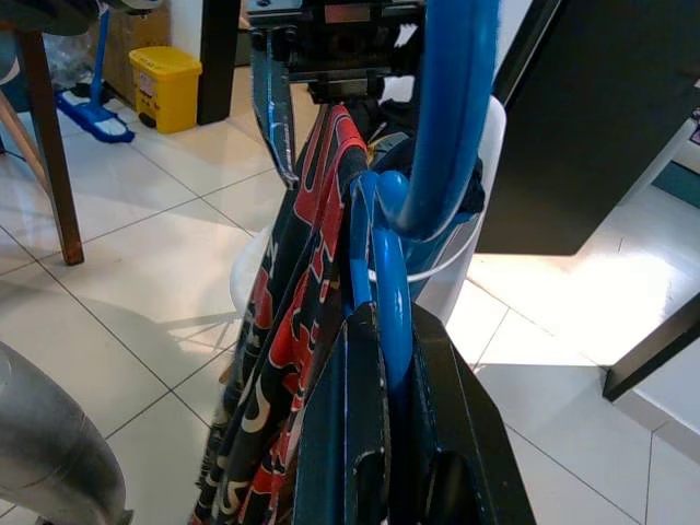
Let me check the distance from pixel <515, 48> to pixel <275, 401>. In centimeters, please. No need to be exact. 112 cm
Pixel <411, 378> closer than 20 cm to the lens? Yes
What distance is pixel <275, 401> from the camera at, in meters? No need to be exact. 0.23 m
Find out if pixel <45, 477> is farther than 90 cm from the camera No
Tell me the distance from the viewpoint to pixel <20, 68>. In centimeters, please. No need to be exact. 91 cm
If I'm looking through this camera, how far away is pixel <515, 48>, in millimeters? 1077 mm
